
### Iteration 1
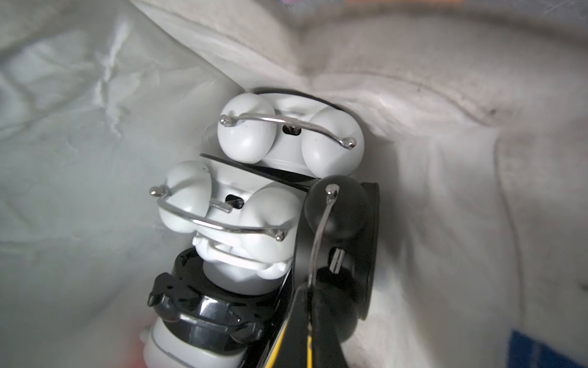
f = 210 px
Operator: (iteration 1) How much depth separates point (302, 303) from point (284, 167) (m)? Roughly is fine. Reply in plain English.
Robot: Depth-wise, point (284, 167) exceeds point (302, 303) by 0.07 meters.

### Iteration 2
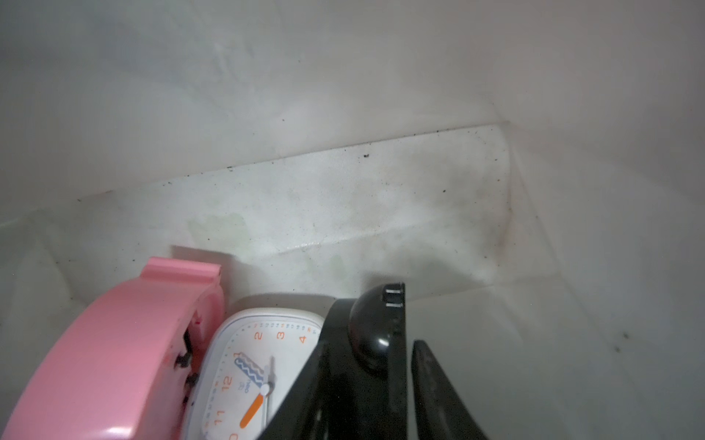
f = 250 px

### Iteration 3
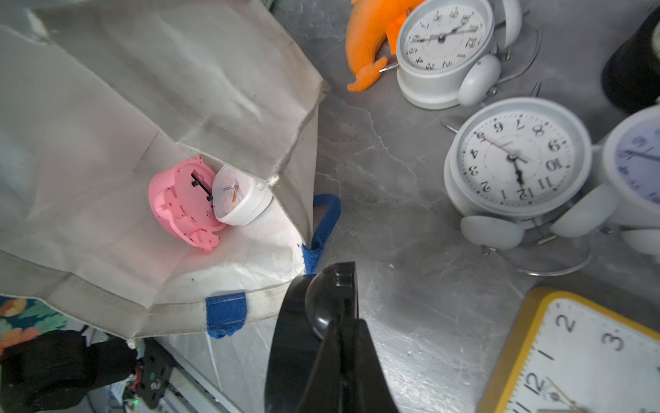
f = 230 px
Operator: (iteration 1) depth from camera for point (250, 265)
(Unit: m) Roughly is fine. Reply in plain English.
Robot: Point (250, 265) appears at a camera distance of 0.16 meters.
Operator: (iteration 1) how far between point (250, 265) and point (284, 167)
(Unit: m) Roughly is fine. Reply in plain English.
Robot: The straight-line distance between point (250, 265) and point (284, 167) is 0.07 meters.
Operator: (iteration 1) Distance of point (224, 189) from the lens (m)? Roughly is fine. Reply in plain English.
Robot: The camera sees point (224, 189) at a depth of 0.16 meters.
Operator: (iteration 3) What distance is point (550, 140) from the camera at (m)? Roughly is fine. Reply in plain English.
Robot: From the lens, point (550, 140) is about 0.19 meters away.
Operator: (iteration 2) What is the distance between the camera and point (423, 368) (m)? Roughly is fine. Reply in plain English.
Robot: The image puts point (423, 368) at a depth of 0.08 meters.
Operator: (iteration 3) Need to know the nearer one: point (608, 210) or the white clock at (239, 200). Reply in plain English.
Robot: Of point (608, 210) and the white clock at (239, 200), the one in front from the camera's view is point (608, 210).
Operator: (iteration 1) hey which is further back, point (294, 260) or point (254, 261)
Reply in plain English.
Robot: Of point (294, 260) and point (254, 261), the more remote from the camera is point (254, 261).
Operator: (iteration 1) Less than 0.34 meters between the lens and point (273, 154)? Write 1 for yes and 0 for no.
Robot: 1
